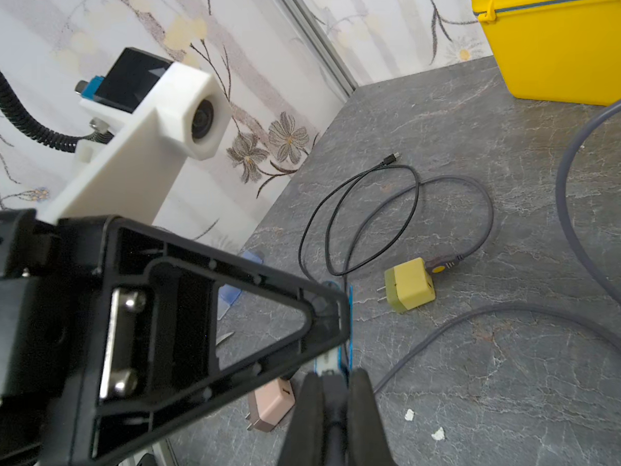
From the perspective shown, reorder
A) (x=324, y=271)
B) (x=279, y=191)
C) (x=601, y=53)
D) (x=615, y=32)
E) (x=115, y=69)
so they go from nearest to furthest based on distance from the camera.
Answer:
(x=115, y=69), (x=615, y=32), (x=601, y=53), (x=324, y=271), (x=279, y=191)

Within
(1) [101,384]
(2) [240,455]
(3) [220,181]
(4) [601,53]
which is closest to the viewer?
(1) [101,384]

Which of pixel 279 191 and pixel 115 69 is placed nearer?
pixel 115 69

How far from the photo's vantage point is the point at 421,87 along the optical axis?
22.77 inches

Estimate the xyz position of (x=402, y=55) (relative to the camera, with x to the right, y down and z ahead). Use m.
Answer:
(0.189, -0.338, 0.667)

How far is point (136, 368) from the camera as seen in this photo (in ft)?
0.369

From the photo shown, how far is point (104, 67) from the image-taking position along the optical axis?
57.9cm

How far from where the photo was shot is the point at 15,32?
0.515m

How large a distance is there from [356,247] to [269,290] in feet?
1.152

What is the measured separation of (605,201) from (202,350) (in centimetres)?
34.0

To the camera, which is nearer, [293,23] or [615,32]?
[615,32]

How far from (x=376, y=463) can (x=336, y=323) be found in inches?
2.10

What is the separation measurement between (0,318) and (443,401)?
29.6cm

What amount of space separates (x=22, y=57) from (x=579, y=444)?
2.520ft

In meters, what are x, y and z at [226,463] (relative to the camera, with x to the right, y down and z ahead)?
(-0.090, 0.234, 0.413)

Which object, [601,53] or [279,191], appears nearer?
[601,53]

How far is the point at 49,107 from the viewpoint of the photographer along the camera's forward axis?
1.811 feet

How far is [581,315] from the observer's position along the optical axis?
0.259 metres

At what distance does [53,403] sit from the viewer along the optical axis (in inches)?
4.06

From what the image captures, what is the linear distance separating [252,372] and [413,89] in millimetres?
587

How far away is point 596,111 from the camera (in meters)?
0.335

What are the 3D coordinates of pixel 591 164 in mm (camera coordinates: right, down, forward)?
(269, -61, 311)

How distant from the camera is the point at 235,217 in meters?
0.754
